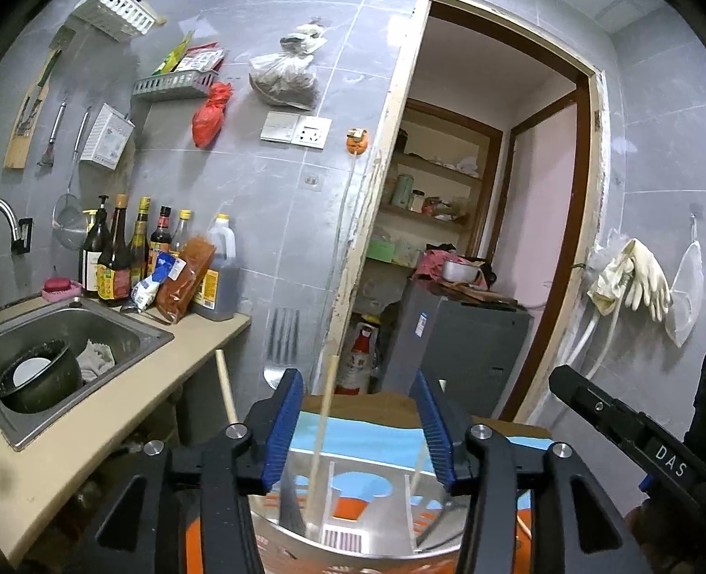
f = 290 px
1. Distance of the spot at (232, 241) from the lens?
Depth: 25 inches.
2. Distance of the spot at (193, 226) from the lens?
Depth: 27 inches.
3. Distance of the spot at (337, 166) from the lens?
Depth: 26 inches.
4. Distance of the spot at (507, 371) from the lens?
Depth: 46 inches.
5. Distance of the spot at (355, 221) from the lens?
Depth: 28 inches.
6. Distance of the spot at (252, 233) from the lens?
Depth: 28 inches.
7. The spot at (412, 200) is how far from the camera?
The camera is 77 inches from the spot at (412, 200).
